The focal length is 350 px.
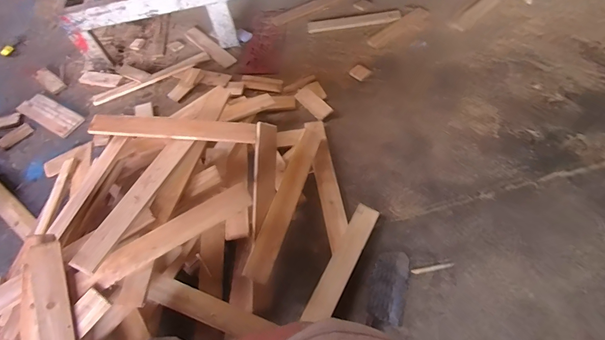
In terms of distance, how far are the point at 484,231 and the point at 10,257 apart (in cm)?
151.3

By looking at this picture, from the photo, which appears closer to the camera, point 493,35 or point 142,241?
point 142,241

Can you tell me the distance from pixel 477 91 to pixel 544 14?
0.53 m

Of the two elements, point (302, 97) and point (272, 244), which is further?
point (302, 97)

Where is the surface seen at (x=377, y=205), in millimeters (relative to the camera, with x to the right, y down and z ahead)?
(217, 104, 1020)

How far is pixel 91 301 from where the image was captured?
838 millimetres

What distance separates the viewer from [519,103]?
122.4 cm

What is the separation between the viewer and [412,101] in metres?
1.27

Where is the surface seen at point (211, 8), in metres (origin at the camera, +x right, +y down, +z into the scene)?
(-0.371, -0.654, 1.419)

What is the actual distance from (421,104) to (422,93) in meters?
0.06

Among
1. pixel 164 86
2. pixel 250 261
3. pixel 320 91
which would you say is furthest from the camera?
pixel 164 86

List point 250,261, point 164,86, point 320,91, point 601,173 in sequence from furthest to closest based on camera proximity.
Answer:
point 164,86 > point 320,91 > point 601,173 > point 250,261

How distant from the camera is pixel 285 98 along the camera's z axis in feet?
4.28

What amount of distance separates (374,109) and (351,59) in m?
0.28

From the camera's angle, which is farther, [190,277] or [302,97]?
[302,97]

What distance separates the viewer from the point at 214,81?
56.84 inches

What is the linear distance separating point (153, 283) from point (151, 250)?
8.3 cm

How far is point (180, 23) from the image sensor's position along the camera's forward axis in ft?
5.58

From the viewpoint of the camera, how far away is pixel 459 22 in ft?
4.70

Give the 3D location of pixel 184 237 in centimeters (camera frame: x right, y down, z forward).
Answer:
(-29.7, 17.0, 87.7)

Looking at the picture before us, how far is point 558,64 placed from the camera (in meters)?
1.32

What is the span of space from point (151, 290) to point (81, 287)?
0.538 feet

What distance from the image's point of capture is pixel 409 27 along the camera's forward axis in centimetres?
145.8
